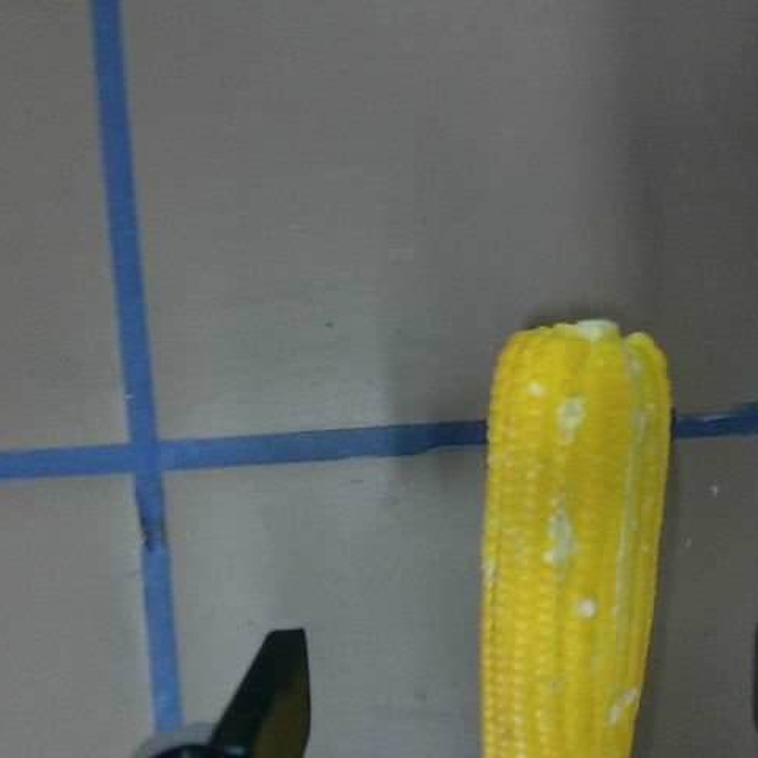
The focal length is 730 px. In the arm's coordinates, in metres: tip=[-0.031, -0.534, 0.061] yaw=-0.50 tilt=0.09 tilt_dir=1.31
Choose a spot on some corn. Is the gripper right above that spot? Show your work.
Corn: at (581, 395)
Where the gripper would land: (519, 591)
Offset right in the picture ≈ 0.016 m
Offset up in the picture ≈ 0.053 m
Picture right, in the arm's axes = (cos(yaw), sin(yaw)) = (cos(-0.50), sin(-0.50)) = (0.878, -0.479)
Picture up, in the arm's axes = (-sin(yaw), cos(yaw)) = (0.479, 0.878)
Move = offset right × picture right + offset up × picture up = 0.016 × (0.878, -0.479) + 0.053 × (0.479, 0.878) = (0.039, 0.039) m
Target = tip + move = (-0.031, -0.534) + (0.039, 0.039) = (0.008, -0.495) m
Length of the move = √(0.039² + 0.039²) = 0.055 m
Lined up (within 0.02 m)? 0.055 ≥ 0.02, so no
